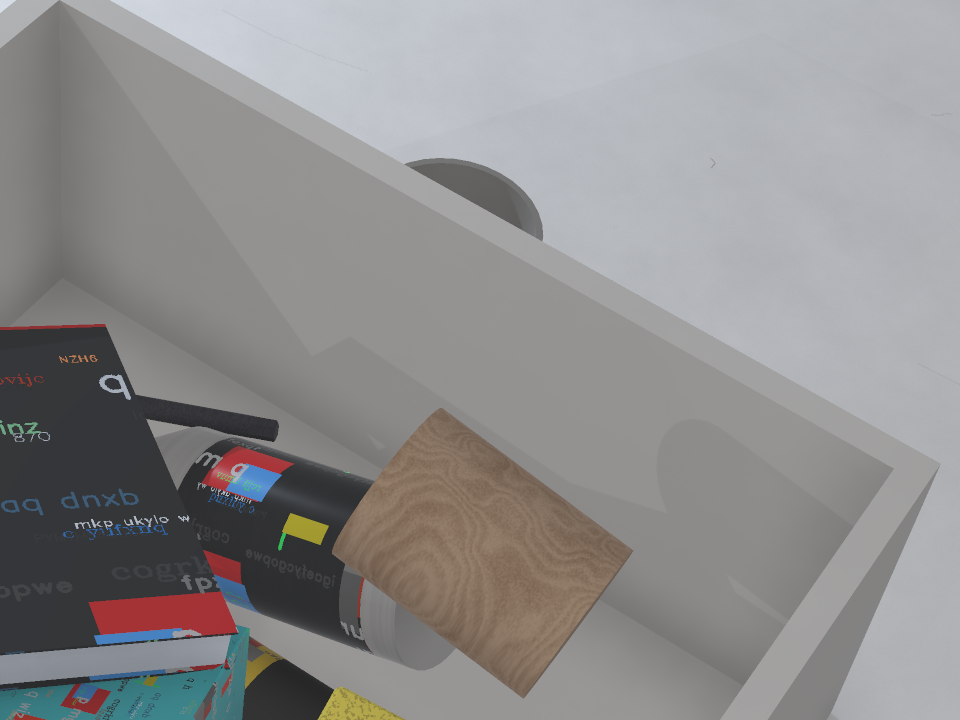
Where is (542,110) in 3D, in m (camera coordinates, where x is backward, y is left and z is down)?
(-1.215, -0.031, -0.122)

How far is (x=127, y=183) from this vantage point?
103.1 centimetres

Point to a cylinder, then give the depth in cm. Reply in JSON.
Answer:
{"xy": [480, 550], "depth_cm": 81.9}

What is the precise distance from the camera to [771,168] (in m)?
1.209

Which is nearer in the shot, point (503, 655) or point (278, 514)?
point (503, 655)

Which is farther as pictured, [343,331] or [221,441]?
[343,331]

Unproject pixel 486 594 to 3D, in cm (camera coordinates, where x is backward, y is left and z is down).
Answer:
(-81.9, -0.2, 7.8)

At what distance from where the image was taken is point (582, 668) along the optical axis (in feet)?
3.308

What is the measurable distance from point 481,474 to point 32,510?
15.3cm

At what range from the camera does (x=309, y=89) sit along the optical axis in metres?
1.204

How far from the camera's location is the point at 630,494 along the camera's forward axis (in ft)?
3.194

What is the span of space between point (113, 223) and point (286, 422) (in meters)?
0.113

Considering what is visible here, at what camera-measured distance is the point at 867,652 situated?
1034mm

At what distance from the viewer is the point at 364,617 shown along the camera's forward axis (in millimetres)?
888

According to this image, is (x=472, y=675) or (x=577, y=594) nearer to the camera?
(x=577, y=594)

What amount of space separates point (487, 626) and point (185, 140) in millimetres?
271

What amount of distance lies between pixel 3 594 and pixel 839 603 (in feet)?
0.913

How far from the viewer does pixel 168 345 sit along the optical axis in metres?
1.089
